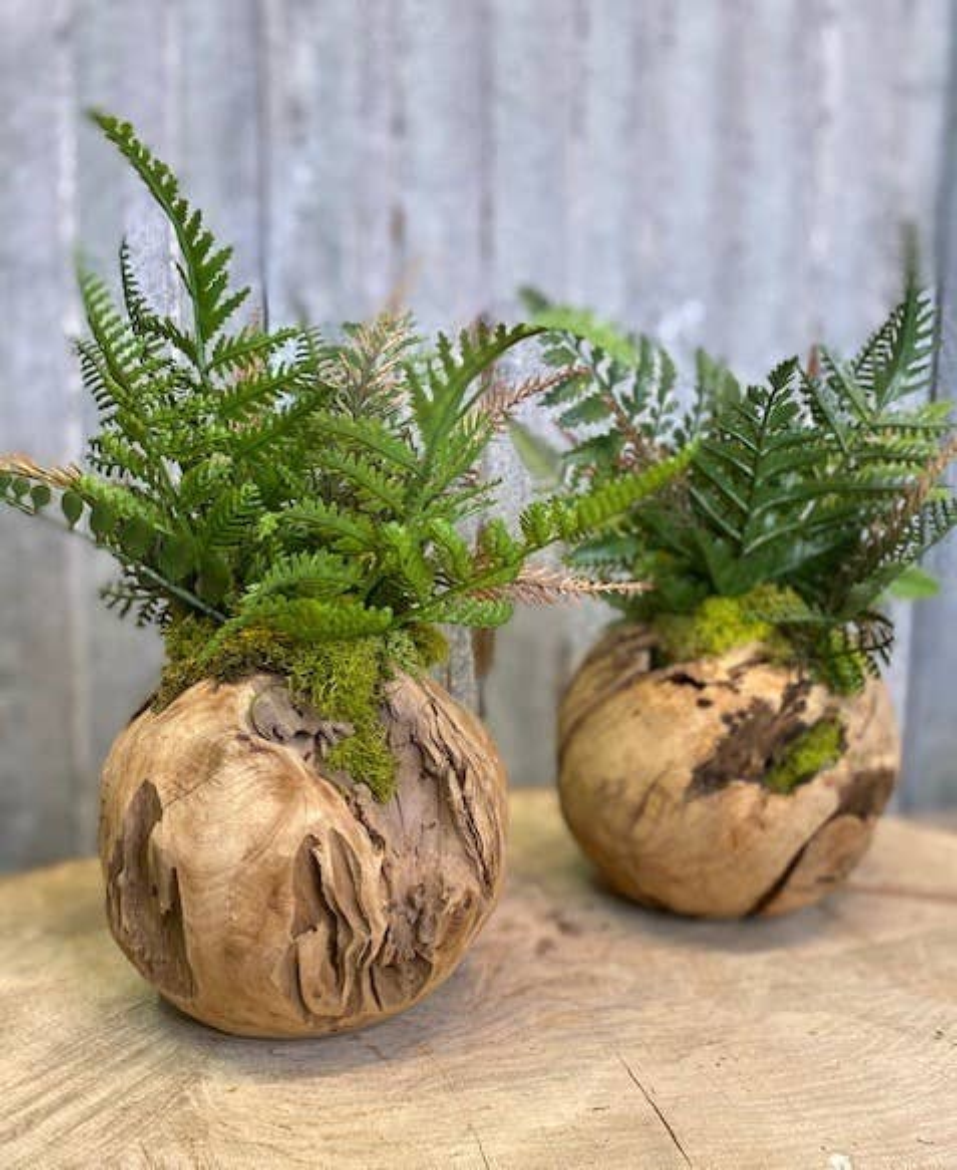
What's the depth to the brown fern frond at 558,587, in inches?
25.3 inches
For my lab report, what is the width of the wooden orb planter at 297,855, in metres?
0.146 metres
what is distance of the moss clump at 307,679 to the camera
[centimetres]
63.9 centimetres
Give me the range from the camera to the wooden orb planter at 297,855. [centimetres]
61.1 centimetres
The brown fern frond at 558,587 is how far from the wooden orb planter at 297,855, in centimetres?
13.8 centimetres
